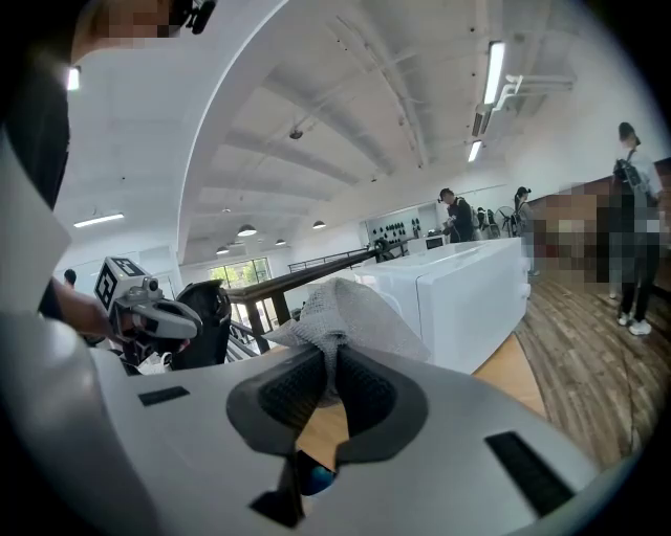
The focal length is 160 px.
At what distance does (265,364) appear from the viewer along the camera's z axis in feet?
0.229

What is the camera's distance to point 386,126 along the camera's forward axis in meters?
2.813

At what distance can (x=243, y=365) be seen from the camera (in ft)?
0.216

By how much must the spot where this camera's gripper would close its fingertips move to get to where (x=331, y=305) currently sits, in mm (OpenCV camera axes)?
(5, -25, 2)

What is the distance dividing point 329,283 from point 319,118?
3601 mm

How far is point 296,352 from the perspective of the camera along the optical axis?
3.32 inches

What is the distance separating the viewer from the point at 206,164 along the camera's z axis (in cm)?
109.7

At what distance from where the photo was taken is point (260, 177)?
3.853 m

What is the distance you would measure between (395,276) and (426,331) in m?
0.105

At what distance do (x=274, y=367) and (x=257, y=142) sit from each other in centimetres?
419.8

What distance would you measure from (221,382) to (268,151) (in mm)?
4295

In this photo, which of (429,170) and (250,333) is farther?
(429,170)

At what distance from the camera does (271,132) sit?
259.7 centimetres

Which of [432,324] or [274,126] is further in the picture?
[274,126]

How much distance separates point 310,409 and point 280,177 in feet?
16.798

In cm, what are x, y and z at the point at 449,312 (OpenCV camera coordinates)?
(17.0, 7.0, 20.1)

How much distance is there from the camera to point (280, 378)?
0.062 m

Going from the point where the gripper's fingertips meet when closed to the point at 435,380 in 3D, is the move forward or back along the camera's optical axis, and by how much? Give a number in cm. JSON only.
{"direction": "back", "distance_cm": 5.2}

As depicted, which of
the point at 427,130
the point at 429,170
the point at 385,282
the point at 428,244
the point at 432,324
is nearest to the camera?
the point at 432,324

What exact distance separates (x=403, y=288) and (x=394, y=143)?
497.2 cm

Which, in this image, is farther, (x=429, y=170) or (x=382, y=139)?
(x=429, y=170)

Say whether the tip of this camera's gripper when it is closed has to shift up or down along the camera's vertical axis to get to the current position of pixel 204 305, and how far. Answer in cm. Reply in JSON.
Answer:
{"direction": "down", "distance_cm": 10.5}

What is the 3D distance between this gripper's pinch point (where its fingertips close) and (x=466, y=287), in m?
0.238

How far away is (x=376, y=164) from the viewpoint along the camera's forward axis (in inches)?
177.25

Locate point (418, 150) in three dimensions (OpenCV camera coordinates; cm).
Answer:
(239.1, -329.4, 360.8)

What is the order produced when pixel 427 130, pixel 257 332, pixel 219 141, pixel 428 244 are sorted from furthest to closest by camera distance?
pixel 427 130 → pixel 428 244 → pixel 219 141 → pixel 257 332

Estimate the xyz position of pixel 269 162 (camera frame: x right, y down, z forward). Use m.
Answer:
(-1.642, -2.609, 3.434)
